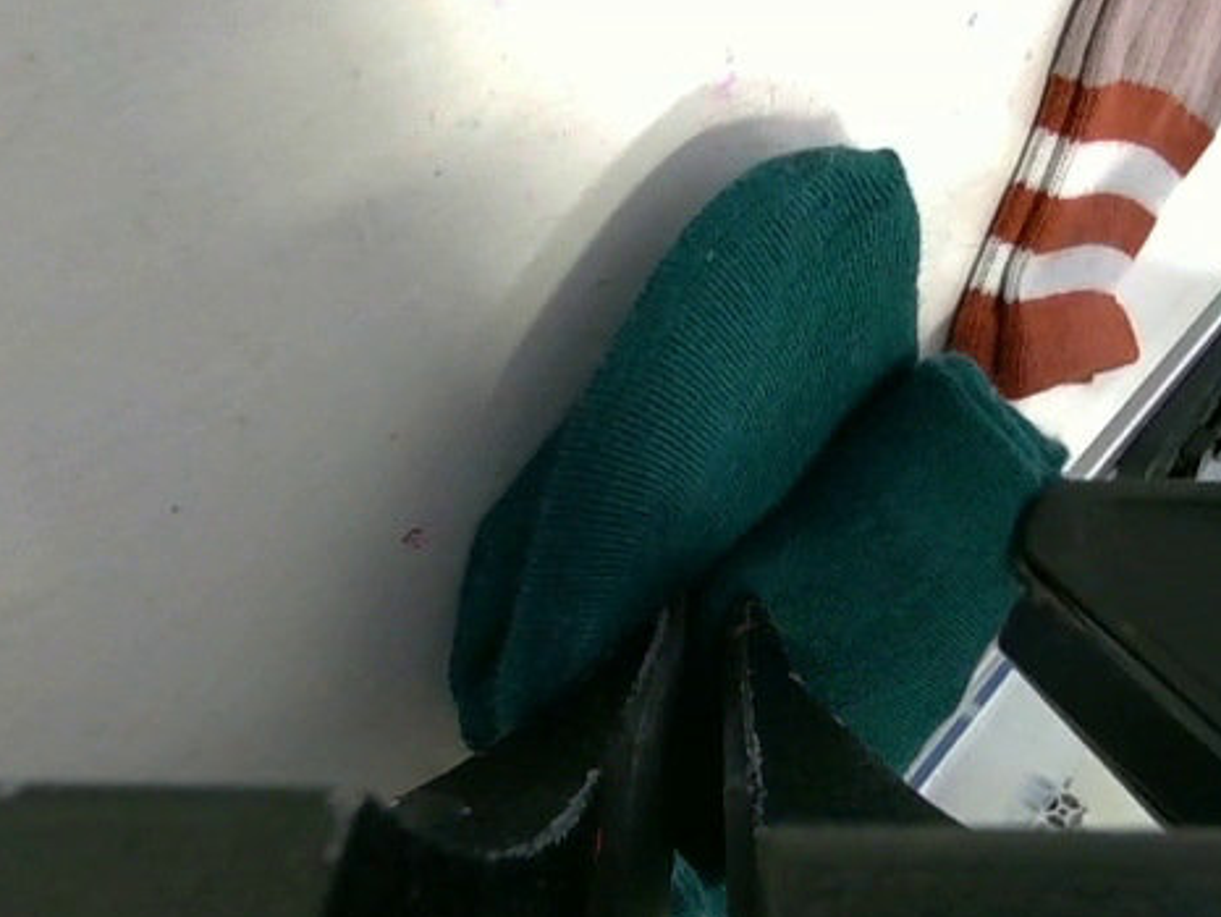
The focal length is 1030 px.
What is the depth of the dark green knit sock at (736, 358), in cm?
12.2
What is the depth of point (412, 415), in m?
0.096
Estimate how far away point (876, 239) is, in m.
0.127
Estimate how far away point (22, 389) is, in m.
0.068
